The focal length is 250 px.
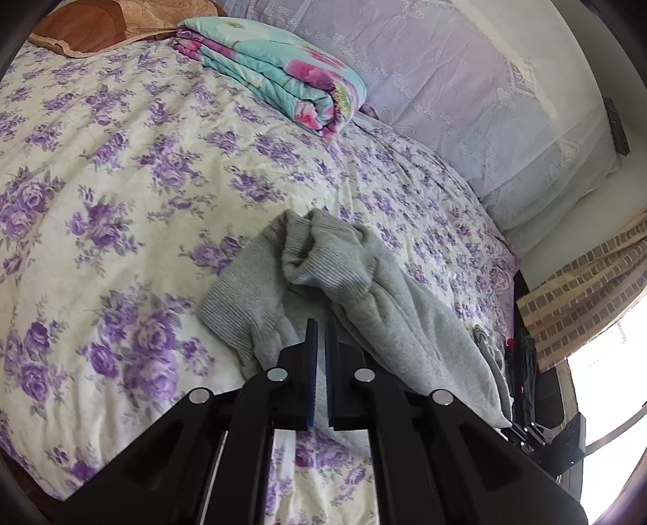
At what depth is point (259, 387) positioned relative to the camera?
0.07 meters

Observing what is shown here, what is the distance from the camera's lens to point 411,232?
508mm

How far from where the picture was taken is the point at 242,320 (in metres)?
0.14

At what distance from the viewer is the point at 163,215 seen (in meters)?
0.16

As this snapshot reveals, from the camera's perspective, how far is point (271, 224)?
0.602 ft

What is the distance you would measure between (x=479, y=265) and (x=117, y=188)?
993 millimetres

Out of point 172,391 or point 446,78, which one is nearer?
point 172,391

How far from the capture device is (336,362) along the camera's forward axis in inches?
3.33

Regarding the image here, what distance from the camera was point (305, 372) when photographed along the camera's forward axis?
76mm

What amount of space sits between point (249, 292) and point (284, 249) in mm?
39

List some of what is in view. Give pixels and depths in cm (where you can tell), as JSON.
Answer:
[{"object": "brown pillow", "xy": [108, 24]}, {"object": "bed", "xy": [121, 181], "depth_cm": 13.8}, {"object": "folded flowery blanket", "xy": [275, 76], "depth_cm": 35.9}, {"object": "grey pants", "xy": [344, 282], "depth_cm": 14.4}]

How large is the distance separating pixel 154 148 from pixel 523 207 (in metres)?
1.19

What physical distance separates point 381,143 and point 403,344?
706mm

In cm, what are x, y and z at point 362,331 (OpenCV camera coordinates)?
(2.5, 4.0, 14.5)

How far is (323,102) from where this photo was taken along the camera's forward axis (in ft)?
1.26

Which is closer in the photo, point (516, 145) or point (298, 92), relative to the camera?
point (298, 92)

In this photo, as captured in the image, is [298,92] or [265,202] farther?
[298,92]

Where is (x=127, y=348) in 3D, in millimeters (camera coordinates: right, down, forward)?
(-106, 45, 99)
